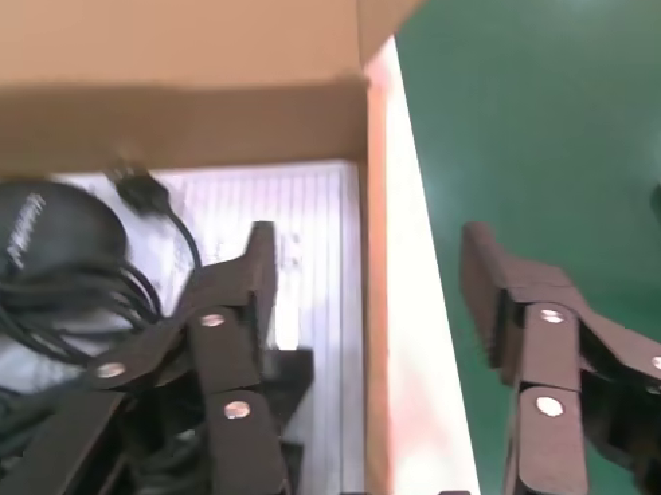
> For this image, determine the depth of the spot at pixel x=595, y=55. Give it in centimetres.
It's 109.7 centimetres away.
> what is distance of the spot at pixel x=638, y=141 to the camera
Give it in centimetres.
I'd estimate 102.0 centimetres.
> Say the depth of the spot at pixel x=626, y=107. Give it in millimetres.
About 1048 millimetres.
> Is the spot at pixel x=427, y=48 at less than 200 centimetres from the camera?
Yes
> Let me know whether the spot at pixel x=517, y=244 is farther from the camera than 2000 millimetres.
No
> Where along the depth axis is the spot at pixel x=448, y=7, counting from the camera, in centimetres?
About 116.6 centimetres from the camera.
